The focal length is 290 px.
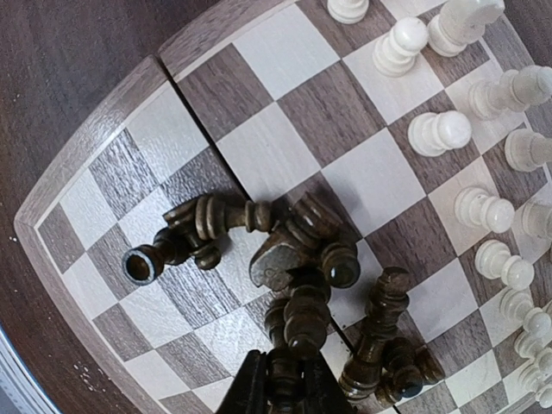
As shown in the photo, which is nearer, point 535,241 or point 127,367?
point 535,241

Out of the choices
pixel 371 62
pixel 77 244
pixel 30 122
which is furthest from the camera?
pixel 30 122

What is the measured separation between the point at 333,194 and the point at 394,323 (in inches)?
2.13

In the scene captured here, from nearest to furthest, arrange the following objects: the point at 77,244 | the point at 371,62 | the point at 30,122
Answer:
the point at 371,62
the point at 77,244
the point at 30,122

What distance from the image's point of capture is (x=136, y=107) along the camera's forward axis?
11.0 cm

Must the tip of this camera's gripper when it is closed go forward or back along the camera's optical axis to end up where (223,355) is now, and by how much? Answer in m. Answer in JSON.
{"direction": "forward", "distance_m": 0.032}

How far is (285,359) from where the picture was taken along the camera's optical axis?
0.081m

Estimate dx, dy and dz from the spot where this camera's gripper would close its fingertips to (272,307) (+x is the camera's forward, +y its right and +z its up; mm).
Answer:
(19, -5, 14)

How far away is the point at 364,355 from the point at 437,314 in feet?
0.124

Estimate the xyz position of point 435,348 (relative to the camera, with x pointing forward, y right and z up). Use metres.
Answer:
(0.112, 0.072, -0.067)

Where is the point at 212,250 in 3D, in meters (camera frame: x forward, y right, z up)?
(0.108, -0.026, -0.017)

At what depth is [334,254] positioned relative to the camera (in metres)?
0.089

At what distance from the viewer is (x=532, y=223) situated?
0.304ft

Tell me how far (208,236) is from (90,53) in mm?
140

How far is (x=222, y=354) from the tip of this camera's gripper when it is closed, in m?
0.046

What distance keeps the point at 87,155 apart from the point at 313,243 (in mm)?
110

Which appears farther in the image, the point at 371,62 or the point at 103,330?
the point at 103,330

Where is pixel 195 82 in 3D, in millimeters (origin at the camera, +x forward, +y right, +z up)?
(106, -34, 48)

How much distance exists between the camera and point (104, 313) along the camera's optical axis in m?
0.131

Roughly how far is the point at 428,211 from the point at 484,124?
44 millimetres

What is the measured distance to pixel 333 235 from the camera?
0.096m

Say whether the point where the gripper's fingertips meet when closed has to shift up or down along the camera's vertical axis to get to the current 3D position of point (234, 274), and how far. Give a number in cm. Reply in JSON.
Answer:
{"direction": "up", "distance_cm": 2.6}

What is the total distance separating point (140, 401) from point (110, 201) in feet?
0.416

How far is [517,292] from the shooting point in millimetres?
99

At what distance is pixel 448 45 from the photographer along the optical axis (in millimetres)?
86

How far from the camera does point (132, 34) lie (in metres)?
0.131

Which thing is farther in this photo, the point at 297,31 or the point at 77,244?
the point at 77,244
